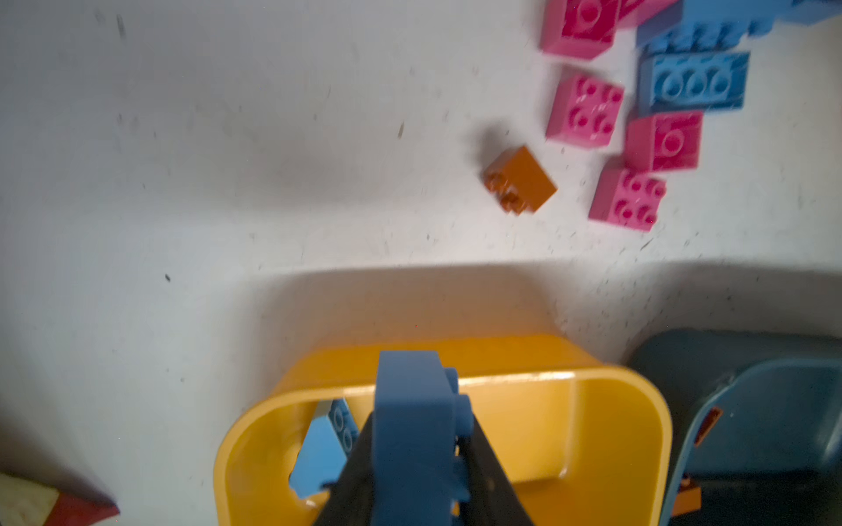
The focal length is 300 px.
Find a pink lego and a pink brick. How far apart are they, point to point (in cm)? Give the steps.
Pink lego: pixel (589, 99), depth ~ 17.0 cm
Pink brick: pixel (580, 23), depth ~ 16.1 cm
Gap in the image plane ~ 3.6 cm
Depth gap = 17.0 - 16.1 = 0.9 cm
Total distance = sqrt(gap in the image plane**2 + depth gap**2) = sqrt(3.6**2 + 0.9**2) = 3.7 cm
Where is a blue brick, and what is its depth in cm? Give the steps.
Pixel: (685, 81)
Edge pixels: (638, 86), (746, 80)
Size in the image = sqrt((746 - 638)**2 + (86 - 80)**2) = 108 px
Physical size ~ 6.8 cm
Depth = focal length * physical size / size in the image = 300 * 6.8 / 108 = 18.9 cm
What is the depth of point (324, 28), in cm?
16.9
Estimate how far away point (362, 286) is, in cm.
20.0
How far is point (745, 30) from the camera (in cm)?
16.4
